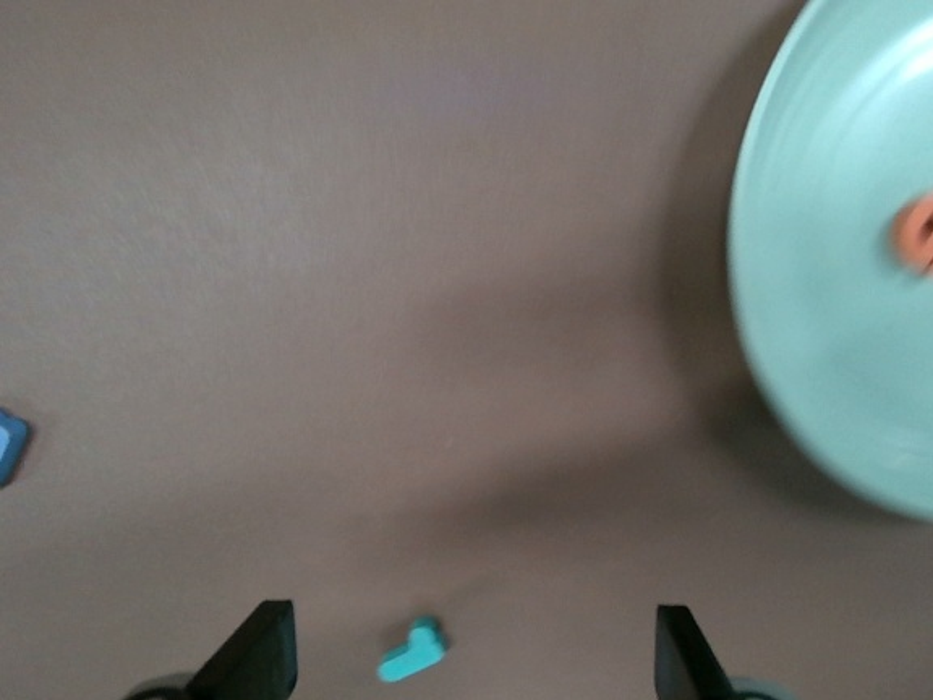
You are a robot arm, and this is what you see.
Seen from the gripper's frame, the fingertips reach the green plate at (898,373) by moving 14 cm to the right, 6 cm up and 6 cm forward.
